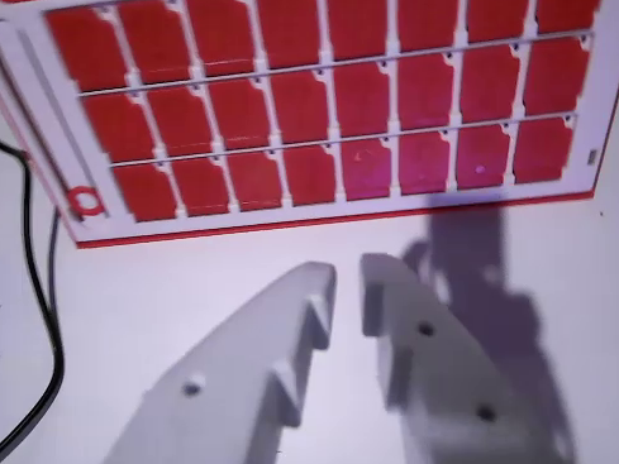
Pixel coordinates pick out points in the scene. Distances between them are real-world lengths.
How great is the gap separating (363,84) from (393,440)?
7.54 inches

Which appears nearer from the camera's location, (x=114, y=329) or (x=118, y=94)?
(x=118, y=94)

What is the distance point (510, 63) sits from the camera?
0.21 m

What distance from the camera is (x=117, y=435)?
257mm

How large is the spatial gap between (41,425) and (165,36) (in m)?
0.23

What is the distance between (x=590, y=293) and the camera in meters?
0.25

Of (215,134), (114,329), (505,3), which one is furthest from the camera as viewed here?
(114,329)

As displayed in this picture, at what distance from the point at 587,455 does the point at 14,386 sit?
326 mm

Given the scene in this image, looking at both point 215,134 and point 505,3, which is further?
point 215,134

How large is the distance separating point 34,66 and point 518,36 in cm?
22.8

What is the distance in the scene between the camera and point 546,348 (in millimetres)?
247

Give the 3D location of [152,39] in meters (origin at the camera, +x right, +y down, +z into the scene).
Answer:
(-0.073, -0.090, 0.201)

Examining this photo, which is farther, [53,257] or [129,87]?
[53,257]

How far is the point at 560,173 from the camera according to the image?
0.803ft

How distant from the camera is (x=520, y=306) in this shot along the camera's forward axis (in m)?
0.25

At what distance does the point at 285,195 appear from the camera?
25.2cm

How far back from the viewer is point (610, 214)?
0.26m

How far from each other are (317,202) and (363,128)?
0.05m

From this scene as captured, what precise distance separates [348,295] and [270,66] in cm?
13.6

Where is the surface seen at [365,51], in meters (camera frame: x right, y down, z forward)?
(0.026, -0.086, 0.205)

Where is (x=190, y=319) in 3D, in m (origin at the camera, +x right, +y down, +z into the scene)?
(-0.072, 0.053, 0.267)

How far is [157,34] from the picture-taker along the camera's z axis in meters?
0.20

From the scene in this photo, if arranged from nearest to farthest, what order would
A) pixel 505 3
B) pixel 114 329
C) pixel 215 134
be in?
pixel 505 3 < pixel 215 134 < pixel 114 329
